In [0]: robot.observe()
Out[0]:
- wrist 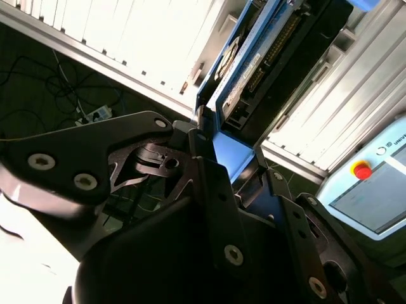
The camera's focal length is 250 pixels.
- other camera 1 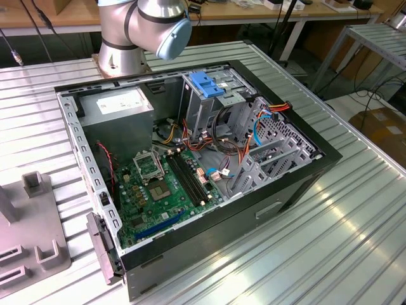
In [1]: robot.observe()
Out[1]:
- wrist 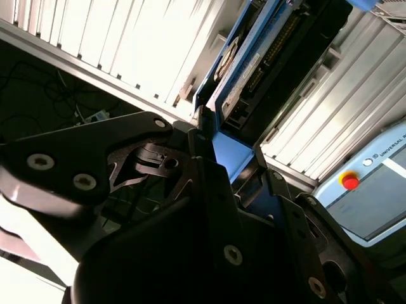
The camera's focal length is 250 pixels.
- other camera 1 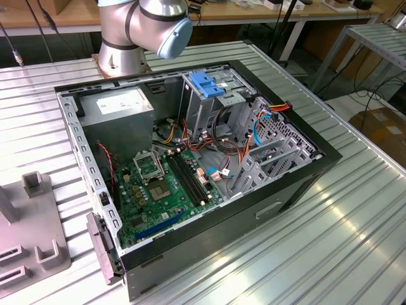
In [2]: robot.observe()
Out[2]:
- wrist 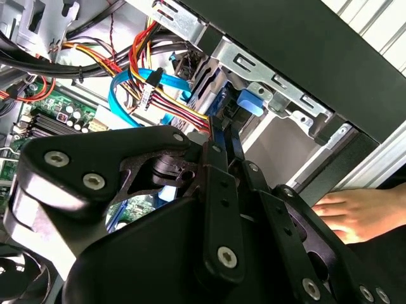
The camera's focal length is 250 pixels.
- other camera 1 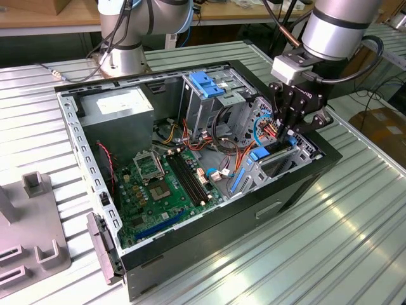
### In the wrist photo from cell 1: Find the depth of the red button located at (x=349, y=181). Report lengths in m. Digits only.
0.500

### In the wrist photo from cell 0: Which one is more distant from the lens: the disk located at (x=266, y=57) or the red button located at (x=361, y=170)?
red button

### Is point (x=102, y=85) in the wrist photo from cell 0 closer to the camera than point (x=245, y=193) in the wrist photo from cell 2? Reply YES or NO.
NO

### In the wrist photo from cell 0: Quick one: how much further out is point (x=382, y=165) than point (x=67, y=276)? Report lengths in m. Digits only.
0.433

